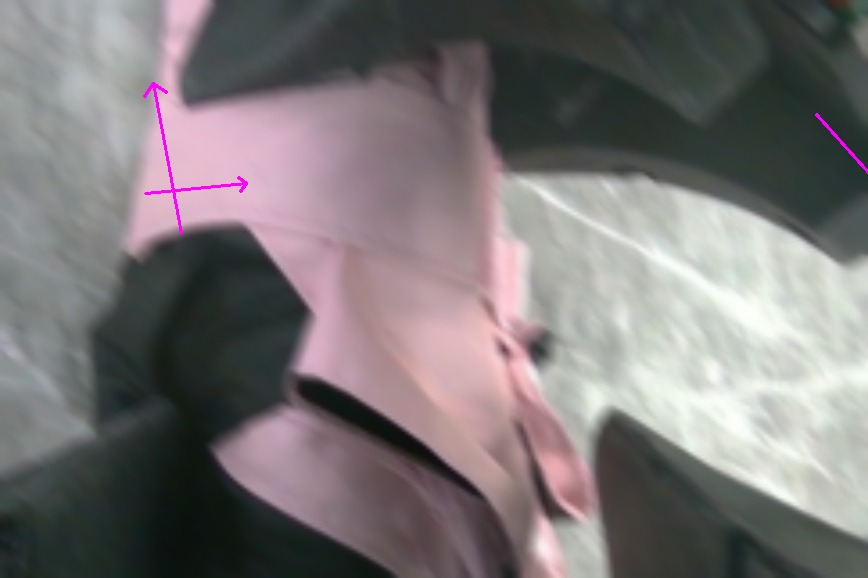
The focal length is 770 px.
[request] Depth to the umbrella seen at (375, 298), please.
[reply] 12.2cm.
